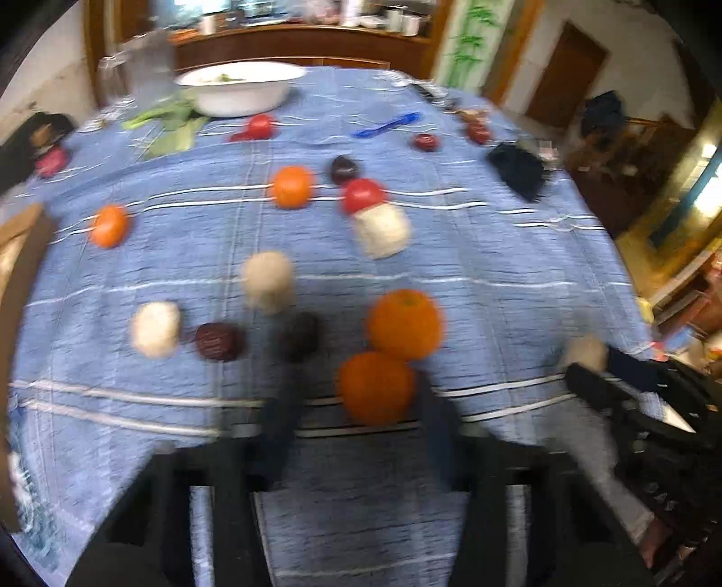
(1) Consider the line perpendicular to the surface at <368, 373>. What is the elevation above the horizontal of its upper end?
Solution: approximately 76 degrees
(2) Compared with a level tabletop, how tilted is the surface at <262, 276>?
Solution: approximately 12 degrees
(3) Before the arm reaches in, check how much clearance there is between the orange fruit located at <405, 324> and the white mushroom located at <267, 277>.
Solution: approximately 40mm
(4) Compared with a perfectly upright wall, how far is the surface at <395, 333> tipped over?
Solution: approximately 55 degrees
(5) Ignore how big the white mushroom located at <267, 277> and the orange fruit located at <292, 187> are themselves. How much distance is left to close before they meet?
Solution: approximately 53mm
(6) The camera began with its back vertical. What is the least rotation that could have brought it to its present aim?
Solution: approximately 58 degrees
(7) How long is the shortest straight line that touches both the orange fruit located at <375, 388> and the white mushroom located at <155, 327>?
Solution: approximately 80mm
